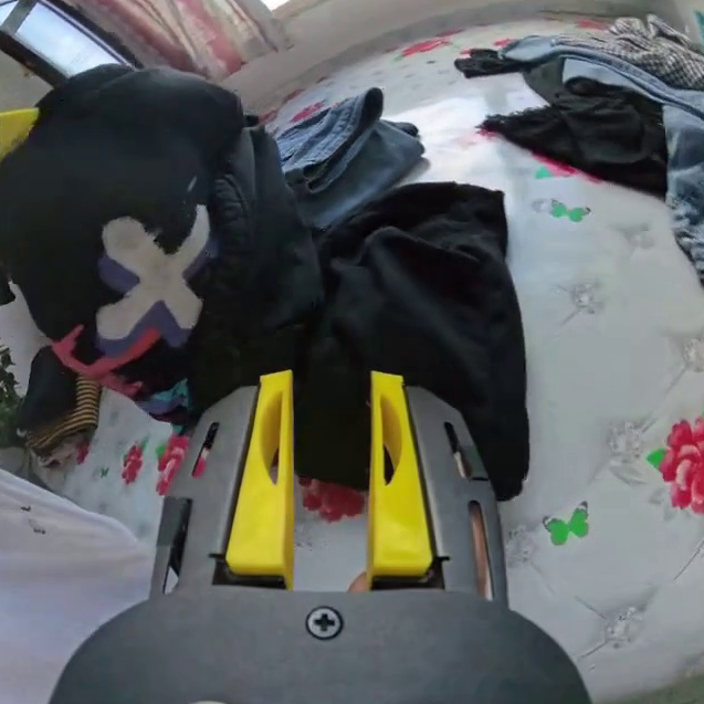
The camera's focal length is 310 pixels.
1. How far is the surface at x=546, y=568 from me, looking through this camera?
approx. 19.1 centimeters
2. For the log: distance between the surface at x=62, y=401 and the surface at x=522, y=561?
approx. 108.9 centimeters
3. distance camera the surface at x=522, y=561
approx. 20.3 centimeters
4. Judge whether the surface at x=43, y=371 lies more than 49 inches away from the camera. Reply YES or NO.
NO
